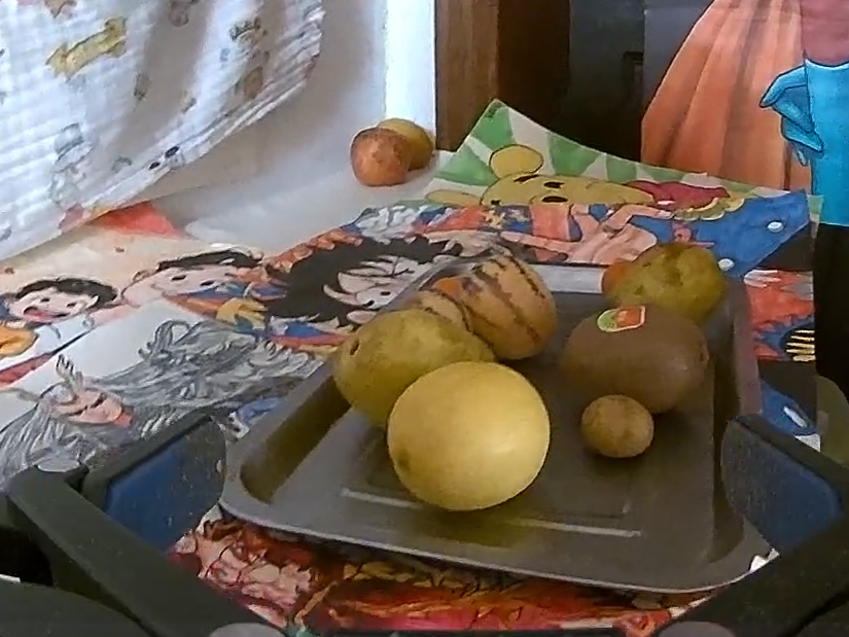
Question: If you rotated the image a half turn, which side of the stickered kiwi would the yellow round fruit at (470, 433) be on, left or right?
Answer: right

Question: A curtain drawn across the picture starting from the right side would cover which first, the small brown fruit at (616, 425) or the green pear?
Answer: the small brown fruit

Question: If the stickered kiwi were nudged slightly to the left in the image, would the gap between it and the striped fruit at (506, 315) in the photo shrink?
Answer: yes

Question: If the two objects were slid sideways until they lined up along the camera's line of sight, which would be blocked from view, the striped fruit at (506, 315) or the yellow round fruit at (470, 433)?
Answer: the striped fruit

